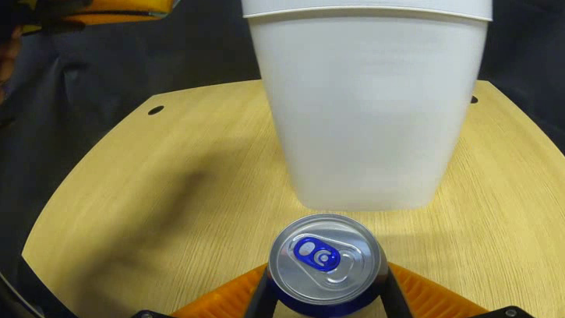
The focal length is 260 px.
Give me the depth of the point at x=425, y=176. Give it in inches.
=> 8.9 in, roughly.
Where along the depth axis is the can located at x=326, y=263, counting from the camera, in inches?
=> Maybe 4.5 in.
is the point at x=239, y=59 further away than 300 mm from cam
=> yes
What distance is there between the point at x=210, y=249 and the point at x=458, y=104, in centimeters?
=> I get 30.7 cm.
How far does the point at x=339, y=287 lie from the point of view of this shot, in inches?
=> It's about 4.2 in away.
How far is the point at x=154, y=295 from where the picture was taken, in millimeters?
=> Maybe 224 mm.
